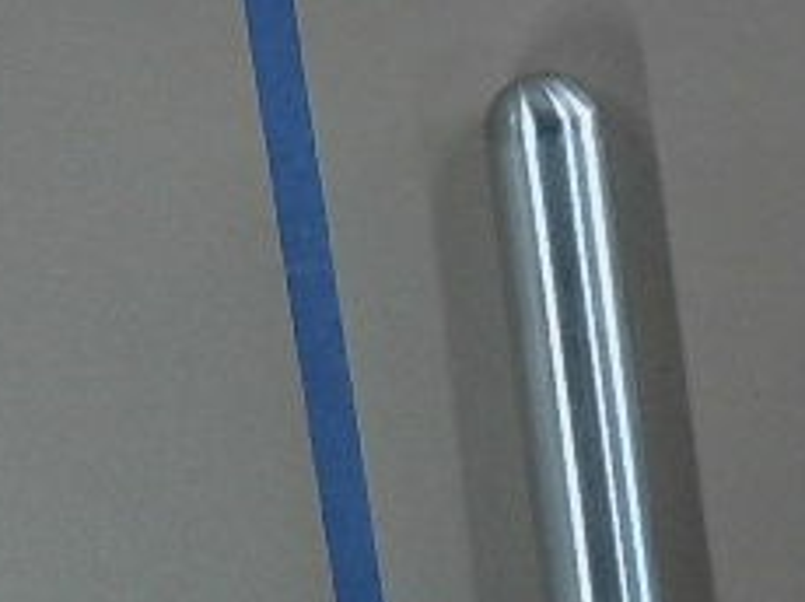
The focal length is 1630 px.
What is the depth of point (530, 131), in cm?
32.6
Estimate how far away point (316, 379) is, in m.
0.333
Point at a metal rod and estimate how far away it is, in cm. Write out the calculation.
Location: (551, 180)
Edges: (536, 504), (644, 491)
Span in pixels = √((644 - 536)² + (504 - 491)²) = 109 px
True span ≈ 2.2 cm
Depth = focal length × true span / span in pixels = 1630 × 2.2 / 109 = 32.9 cm
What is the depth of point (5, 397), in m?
0.327
